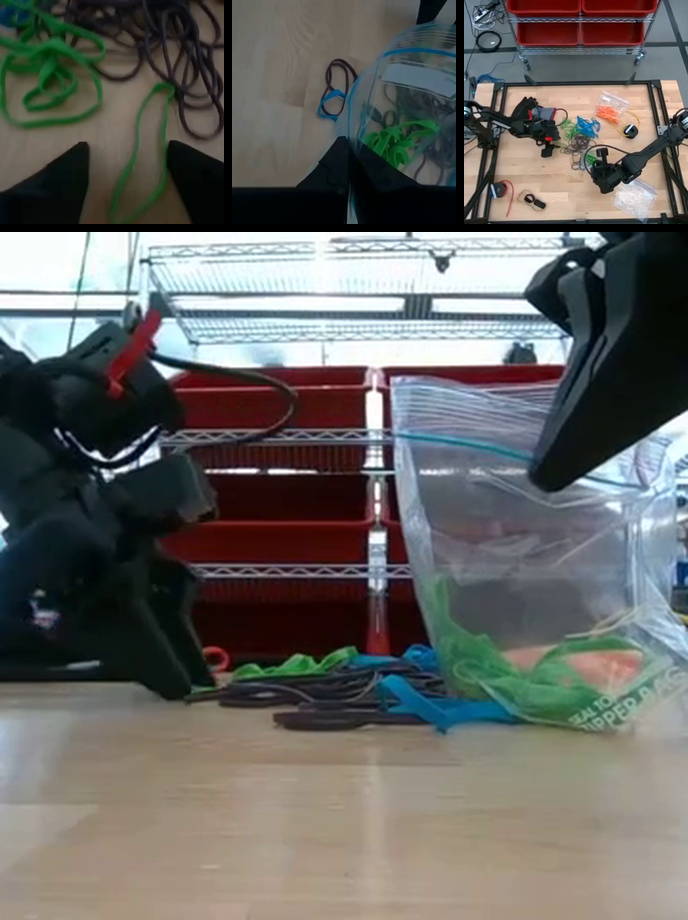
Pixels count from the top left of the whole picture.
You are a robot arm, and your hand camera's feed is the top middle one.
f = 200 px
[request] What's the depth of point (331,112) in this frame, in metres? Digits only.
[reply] 0.205
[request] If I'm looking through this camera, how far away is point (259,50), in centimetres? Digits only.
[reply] 18.7
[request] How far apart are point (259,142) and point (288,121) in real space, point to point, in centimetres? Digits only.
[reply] 3.2
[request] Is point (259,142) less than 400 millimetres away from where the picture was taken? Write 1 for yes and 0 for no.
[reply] 1
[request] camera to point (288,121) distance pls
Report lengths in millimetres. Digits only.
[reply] 186
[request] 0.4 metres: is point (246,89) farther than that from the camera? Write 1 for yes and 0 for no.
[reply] 0
